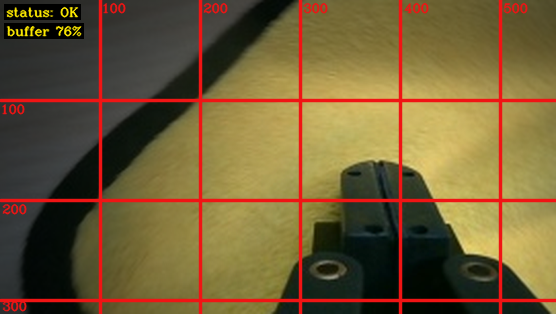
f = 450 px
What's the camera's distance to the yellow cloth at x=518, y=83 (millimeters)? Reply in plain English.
About 158 millimeters.
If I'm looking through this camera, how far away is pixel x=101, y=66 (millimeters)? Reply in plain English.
Close to 156 millimeters.
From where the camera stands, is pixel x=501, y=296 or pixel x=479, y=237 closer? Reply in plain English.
Pixel x=501, y=296 is closest.
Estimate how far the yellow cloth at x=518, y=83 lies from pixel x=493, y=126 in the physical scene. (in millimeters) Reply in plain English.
About 25 millimeters.
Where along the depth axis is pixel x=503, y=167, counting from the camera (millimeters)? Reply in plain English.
It's about 138 millimeters away.
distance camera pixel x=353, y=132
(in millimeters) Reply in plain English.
Roughly 140 millimeters from the viewpoint.
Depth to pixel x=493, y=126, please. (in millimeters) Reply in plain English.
148 millimeters, roughly.
